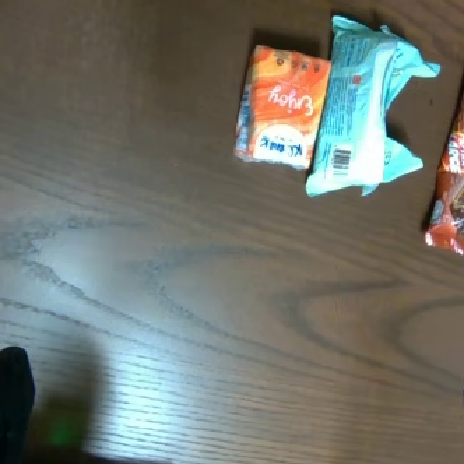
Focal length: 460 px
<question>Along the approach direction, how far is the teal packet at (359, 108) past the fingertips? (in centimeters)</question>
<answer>around 23.9 centimeters</answer>
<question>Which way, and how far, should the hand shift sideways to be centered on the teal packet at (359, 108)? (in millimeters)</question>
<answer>right by 76 millimeters</answer>
